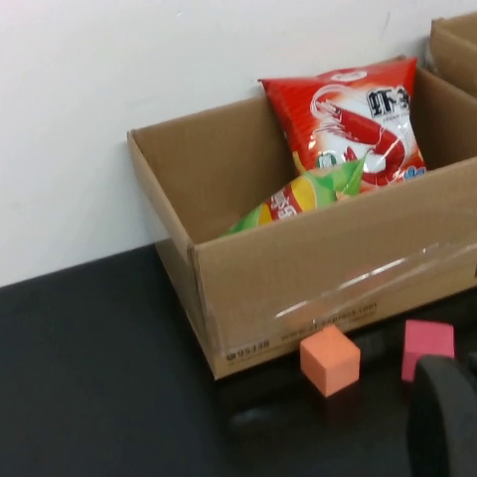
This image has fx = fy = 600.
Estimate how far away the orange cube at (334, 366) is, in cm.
50.0
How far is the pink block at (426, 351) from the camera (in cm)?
49.2
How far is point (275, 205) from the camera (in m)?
0.55
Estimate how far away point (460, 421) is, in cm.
8.6
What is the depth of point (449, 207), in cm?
50.2
